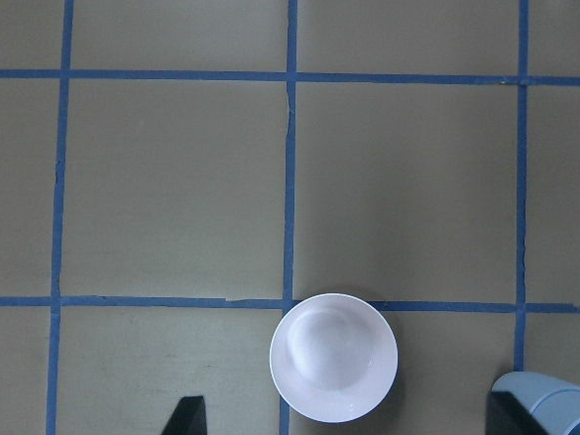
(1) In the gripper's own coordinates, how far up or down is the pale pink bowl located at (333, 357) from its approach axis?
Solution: Down 0.098 meters.
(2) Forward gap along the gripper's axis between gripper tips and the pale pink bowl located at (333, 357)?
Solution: 0.302 meters.
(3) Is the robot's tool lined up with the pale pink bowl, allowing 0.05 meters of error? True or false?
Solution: False.
